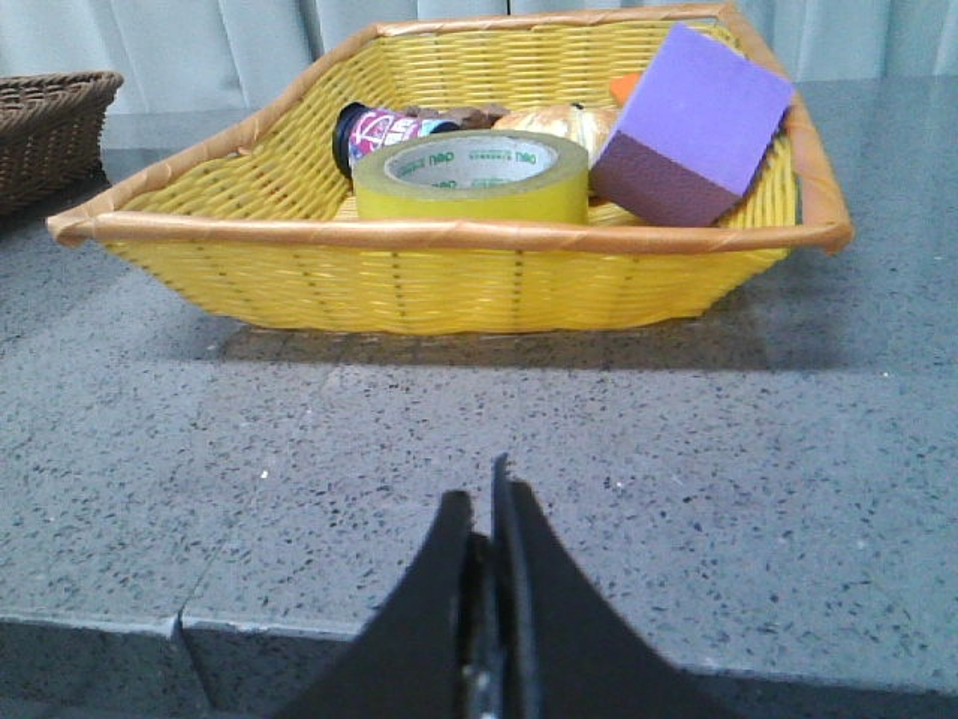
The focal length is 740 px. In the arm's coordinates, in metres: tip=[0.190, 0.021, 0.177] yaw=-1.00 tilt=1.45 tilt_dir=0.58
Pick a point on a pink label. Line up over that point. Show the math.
Pink label: pixel (392, 126)
Where the gripper would land: below the picture
Error right in the picture ≈ -0.052 m
Error up in the picture ≈ 0.363 m
Picture right, in the arm's axes = (cos(yaw), sin(yaw)) = (cos(-1.00), sin(-1.00)) = (0.540, -0.841)
Picture up, in the arm's axes = (-sin(yaw), cos(yaw)) = (0.841, 0.540)
Move = error right * picture right + error up * picture up = -0.052 * (0.540, -0.841) + 0.363 * (0.841, 0.540) = (0.277, 0.240) m
Goal = tip + move = (0.190, 0.021) + (0.277, 0.240) = (0.467, 0.261) m
Distance to move = sqrt(0.277^2 + 0.240^2) = 0.367 m
Lined up before the move (within 0.02 m)? 0.367 >= 0.02, so no
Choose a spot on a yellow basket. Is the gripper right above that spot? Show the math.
Yellow basket: pixel (451, 276)
Where the gripper would land: below the picture
Error right in the picture ≈ -0.015 m
Error up in the picture ≈ 0.173 m
Picture right, in the arm's axes = (cos(yaw), sin(yaw)) = (cos(-1.00), sin(-1.00)) = (0.540, -0.841)
Picture up, in the arm's axes = (-sin(yaw), cos(yaw)) = (0.841, 0.540)
Move = error right * picture right + error up * picture up = -0.015 * (0.540, -0.841) + 0.173 * (0.841, 0.540) = (0.137, 0.106) m
Goal = tip + move = (0.190, 0.021) + (0.137, 0.106) = (0.327, 0.127) m
Distance to move = sqrt(0.137^2 + 0.106^2) = 0.173 m
Lined up (within 0.02 m)? 0.173 >= 0.02, so no
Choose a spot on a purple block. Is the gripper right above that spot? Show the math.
Purple block: pixel (689, 126)
Where the gripper would land: below the picture
Error right in the picture ≈ 0.089 m
Error up in the picture ≈ 0.231 m
Picture right, in the arm's axes = (cos(yaw), sin(yaw)) = (cos(-1.00), sin(-1.00)) = (0.540, -0.841)
Picture up, in the arm's axes = (-sin(yaw), cos(yaw)) = (0.841, 0.540)
Move = error right * picture right + error up * picture up = 0.089 * (0.540, -0.841) + 0.231 * (0.841, 0.540) = (0.242, 0.050) m
Goal = tip + move = (0.190, 0.021) + (0.242, 0.050) = (0.432, 0.071) m
Distance to move = sqrt(0.242^2 + 0.050^2) = 0.247 m
Lined up (within 0.02 m)? 0.247 >= 0.02, so no
